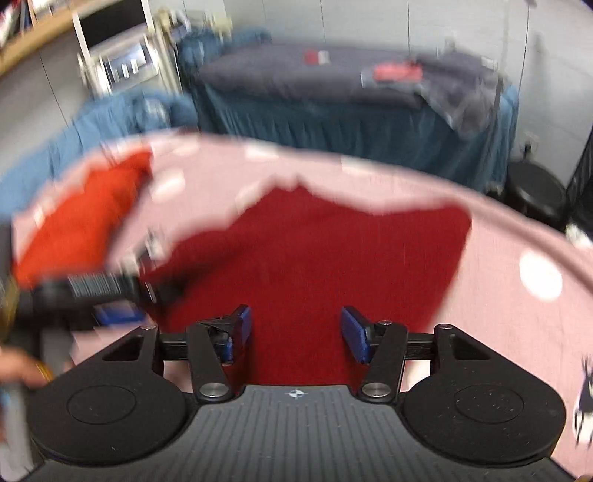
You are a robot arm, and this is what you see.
1. Has point (461, 237) got more than 100 mm of space between it and the camera? Reply YES or NO.
YES.
2. Where along the depth axis is point (457, 277), counting from the camera?
It's about 269 mm away.
3. distance camera point (446, 32)
Roughly 852 mm from the viewpoint.
4. Point (67, 135) or point (197, 13), which one's closer?
The nearer one is point (67, 135).
5. I wonder if point (426, 121) is further away from the camera than point (86, 224). Reply YES or NO.
YES.
6. Estimate how far point (67, 135) lies from point (461, 237) in the physical scene.
The distance is about 925 mm.
7. How far apart are point (86, 224) and point (446, 32) in real space, point to point?
It comes to 1463 mm.
